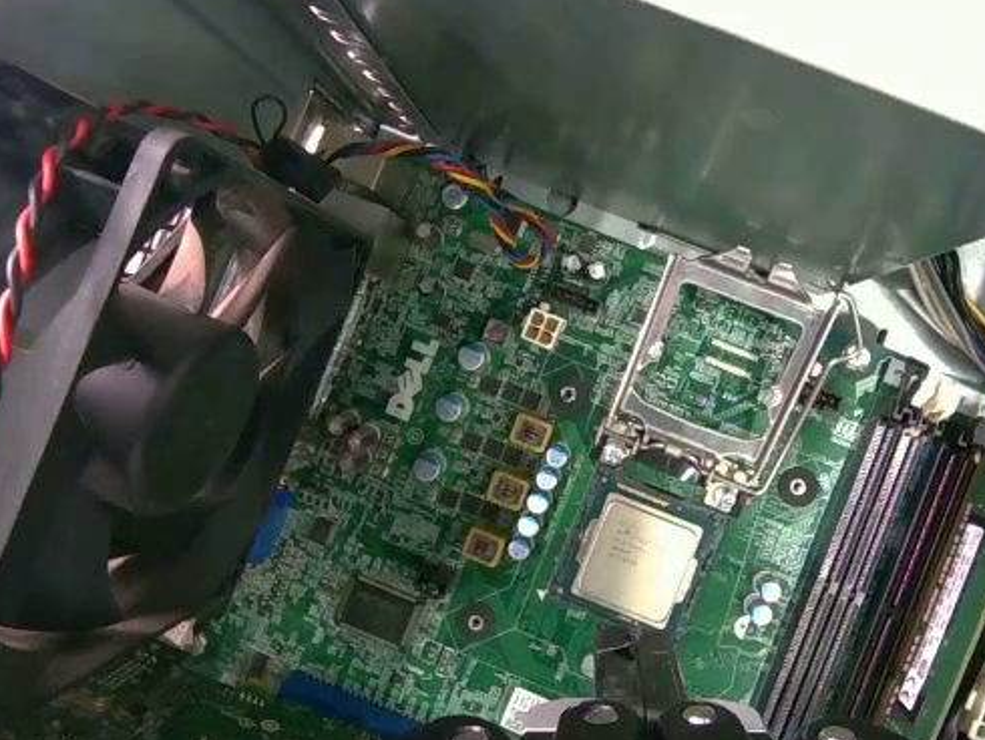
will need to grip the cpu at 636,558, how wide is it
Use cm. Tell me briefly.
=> About 3.3 cm.
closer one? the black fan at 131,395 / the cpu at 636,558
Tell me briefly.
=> The black fan, it seems.
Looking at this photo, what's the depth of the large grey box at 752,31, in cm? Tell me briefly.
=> Roughly 10.4 cm from the viewpoint.
